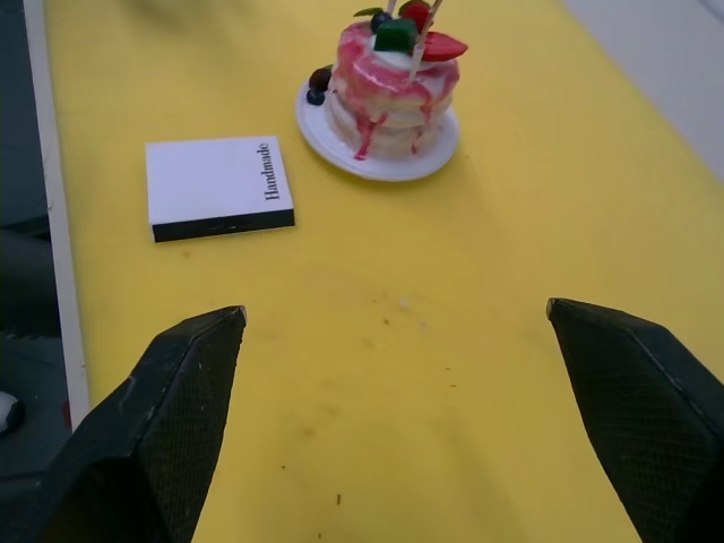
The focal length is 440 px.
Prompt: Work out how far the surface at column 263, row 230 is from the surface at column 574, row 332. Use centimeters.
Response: 21.8 cm

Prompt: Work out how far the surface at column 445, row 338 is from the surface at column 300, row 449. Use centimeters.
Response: 10.4 cm

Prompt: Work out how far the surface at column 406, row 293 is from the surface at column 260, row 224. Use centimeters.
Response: 10.1 cm

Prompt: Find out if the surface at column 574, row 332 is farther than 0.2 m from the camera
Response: No

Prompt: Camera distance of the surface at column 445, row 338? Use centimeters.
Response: 26.5 cm

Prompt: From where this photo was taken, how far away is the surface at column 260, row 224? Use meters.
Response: 0.276 m

